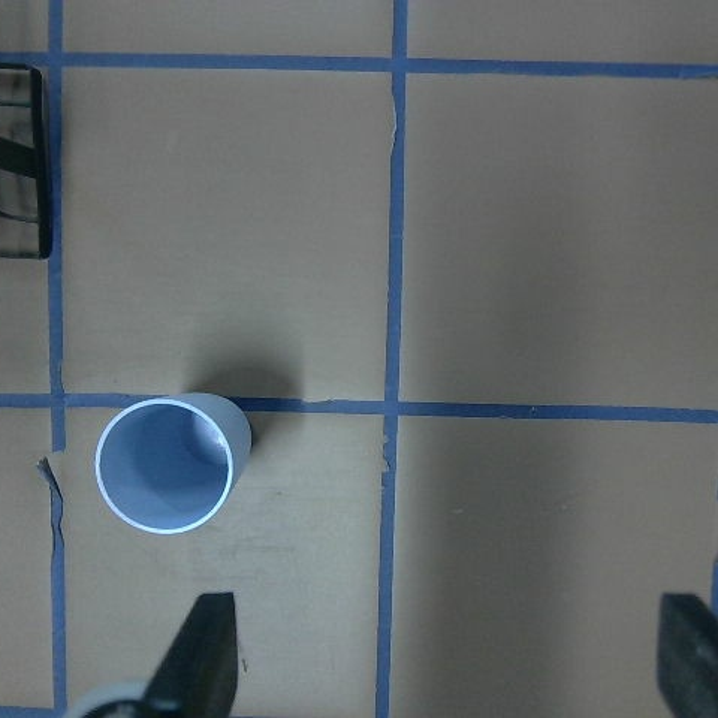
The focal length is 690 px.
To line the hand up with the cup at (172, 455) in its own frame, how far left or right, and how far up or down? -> Left: 16.2 centimeters, down: 4.1 centimeters.
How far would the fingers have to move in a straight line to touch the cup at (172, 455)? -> 35.6 centimeters.
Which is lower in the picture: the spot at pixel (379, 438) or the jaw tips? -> The jaw tips.
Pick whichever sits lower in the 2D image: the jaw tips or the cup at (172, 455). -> The jaw tips.
